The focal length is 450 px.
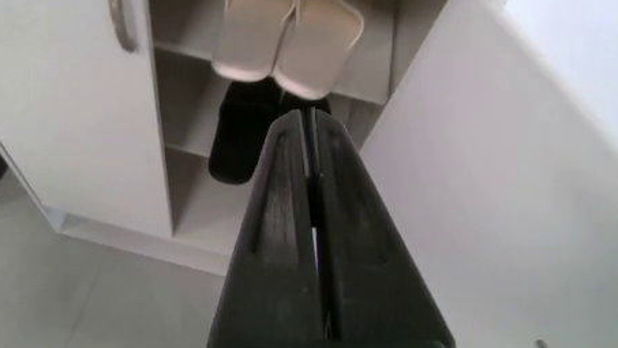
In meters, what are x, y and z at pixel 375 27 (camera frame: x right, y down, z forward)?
(0.091, -0.202, 0.614)

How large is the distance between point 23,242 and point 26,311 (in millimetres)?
156

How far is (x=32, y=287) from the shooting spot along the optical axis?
927mm

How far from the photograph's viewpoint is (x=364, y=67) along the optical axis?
572 millimetres

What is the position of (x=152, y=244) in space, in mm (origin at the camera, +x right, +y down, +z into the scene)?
(-361, 163, 1010)

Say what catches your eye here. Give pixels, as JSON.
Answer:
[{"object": "open door", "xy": [523, 190]}]

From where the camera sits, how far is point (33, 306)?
0.913 meters

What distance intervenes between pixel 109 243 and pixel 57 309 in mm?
168

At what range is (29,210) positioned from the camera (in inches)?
39.34

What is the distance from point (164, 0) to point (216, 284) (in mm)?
647

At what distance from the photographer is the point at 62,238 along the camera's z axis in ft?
3.237

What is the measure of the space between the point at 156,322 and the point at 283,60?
67.7 cm

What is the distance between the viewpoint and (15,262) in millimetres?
942

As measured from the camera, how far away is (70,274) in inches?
37.59

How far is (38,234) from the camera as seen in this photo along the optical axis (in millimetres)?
979
